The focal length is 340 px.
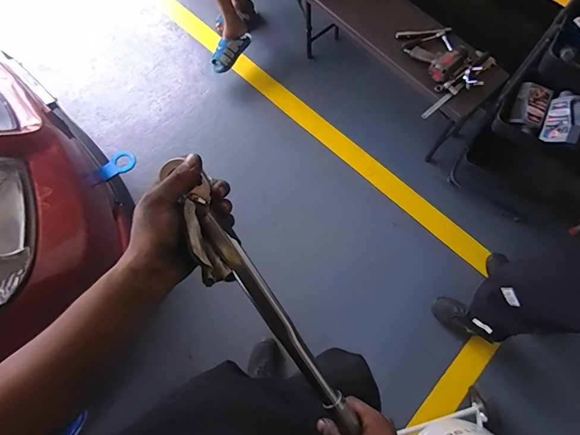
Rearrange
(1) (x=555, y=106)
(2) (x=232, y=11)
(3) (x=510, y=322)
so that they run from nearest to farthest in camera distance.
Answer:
(3) (x=510, y=322)
(1) (x=555, y=106)
(2) (x=232, y=11)

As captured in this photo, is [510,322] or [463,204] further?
[463,204]

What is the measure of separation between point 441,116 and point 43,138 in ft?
4.690

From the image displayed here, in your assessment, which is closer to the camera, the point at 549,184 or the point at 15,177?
the point at 15,177

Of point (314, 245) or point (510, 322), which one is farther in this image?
point (314, 245)

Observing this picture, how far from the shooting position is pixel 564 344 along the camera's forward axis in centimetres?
93.4

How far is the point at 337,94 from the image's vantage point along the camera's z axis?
1.759 m

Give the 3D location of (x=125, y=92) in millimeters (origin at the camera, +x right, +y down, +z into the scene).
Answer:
(-784, -607, 1758)

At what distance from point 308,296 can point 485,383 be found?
767 millimetres

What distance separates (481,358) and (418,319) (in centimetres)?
25.9

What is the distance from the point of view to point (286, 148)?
1650 millimetres

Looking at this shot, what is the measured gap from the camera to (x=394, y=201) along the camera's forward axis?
1515mm

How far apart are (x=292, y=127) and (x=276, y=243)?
559 millimetres

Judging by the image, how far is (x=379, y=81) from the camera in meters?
1.652

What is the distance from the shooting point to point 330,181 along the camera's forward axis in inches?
62.98

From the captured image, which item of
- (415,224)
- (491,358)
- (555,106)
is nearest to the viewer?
(555,106)

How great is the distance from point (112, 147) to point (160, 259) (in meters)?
1.537

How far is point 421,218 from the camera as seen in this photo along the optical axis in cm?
146.4

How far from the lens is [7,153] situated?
95.0cm

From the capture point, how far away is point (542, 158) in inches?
48.10

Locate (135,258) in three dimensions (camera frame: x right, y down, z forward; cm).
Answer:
(-14.8, 4.0, 35.4)

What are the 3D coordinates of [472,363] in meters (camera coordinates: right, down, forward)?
(0.691, 0.551, 1.234)

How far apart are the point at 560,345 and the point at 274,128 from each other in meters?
1.392
